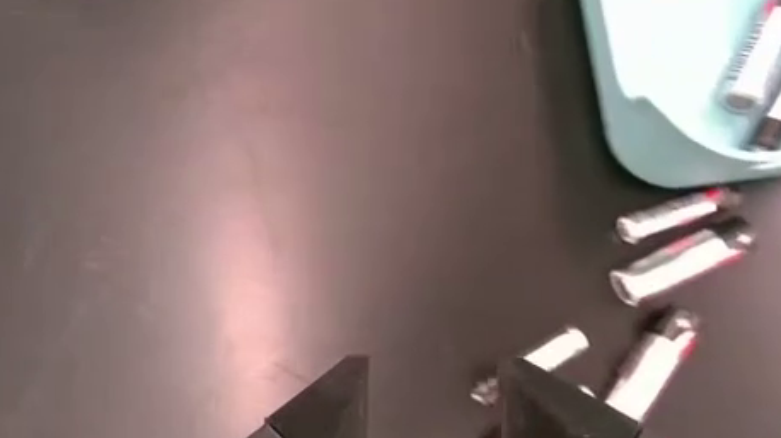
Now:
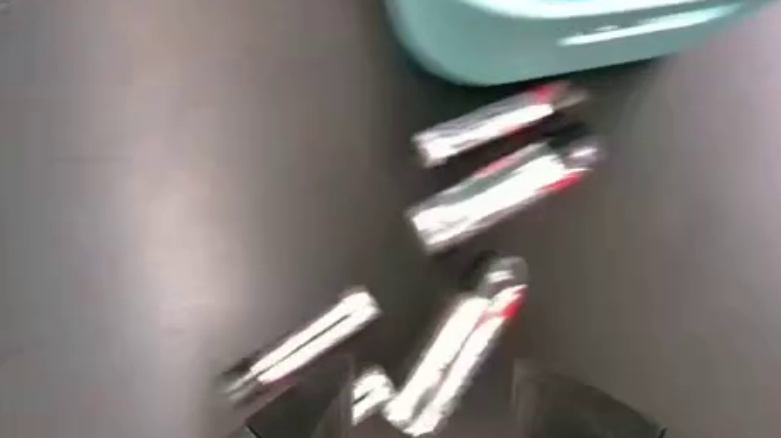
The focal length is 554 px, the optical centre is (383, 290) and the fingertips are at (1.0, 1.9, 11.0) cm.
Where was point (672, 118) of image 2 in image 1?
out of view
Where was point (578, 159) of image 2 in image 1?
[737, 243]
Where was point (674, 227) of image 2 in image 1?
out of view
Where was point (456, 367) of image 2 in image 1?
[648, 391]
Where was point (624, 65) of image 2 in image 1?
[767, 179]
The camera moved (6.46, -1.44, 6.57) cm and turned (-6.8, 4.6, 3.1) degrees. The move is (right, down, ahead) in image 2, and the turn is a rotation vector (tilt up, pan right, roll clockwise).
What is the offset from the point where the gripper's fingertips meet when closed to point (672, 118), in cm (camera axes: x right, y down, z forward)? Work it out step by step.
In image 1: out of view, so can't triangulate
Depth by eye ≈ 16.0 cm
Right of the camera = (x - centre x) × depth / focal length = (672 - 383) × 16.0 / 554 = 8.3 cm
Down from the camera = (y - centre y) × depth / focal length = (118 - 290) × 16.0 / 554 = -5.0 cm
Offset = (right, down, depth) - fingertips = (8.3, -5.0, 16.0) - (1.0, 1.9, 11.0) = (7.3, -6.9, 5.0) cm
Between the fingers? no
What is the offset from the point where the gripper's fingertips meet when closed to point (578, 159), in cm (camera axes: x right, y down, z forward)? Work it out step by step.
In image 1: (737, 243)
Lens distortion: small
Corrected for the turn = (737, 243) rotated by (6.8, -4.6, -3.1) degrees = (679, 162)
Parallax in x = 679 - 578 = 101 px
Pixels from centre = 679 - 383 = 296 px
Depth = (focal length × move right - pixels from centre × move ahead) / parallax = (554 × 6.46 - 296 × 6.57) / 101 = (3578.84 - 1944.72) / 101 = 1634.12 / 101 = 16.2 cm
Right of the camera = (x - centre x) × depth / focal length = (578 - 383) × 16.2 / 554 = 5.7 cm
Down from the camera = (y - centre y) × depth / focal length = (159 - 290) × 16.2 / 554 = -3.8 cm
Offset = (right, down, depth) - fingertips = (5.7, -3.8, 16.2) - (1.0, 1.9, 11.0) = (4.7, -5.7, 5.2) cm
Between the fingers? no
